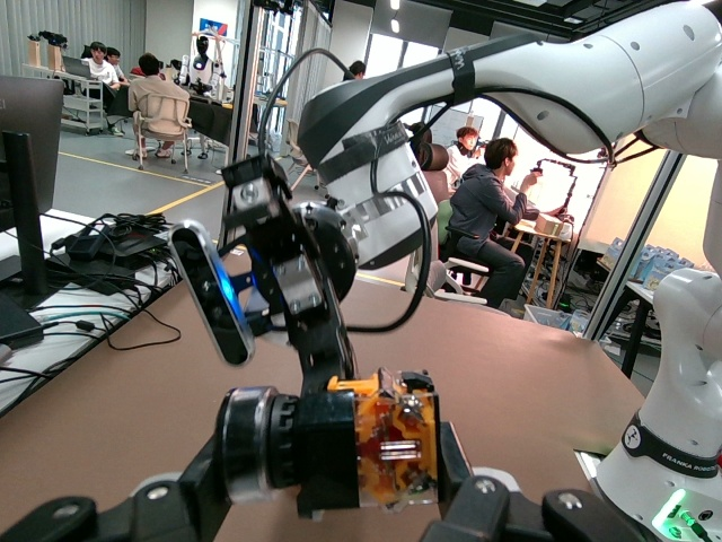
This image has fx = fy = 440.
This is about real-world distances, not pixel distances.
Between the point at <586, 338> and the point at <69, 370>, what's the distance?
141.9 cm
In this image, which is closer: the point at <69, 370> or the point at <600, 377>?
The point at <69, 370>
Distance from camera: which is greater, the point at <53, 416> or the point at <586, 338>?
The point at <586, 338>
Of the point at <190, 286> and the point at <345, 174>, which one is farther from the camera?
The point at <345, 174>
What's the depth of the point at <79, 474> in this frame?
56.8 cm
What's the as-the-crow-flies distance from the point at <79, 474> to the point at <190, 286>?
44.8 cm
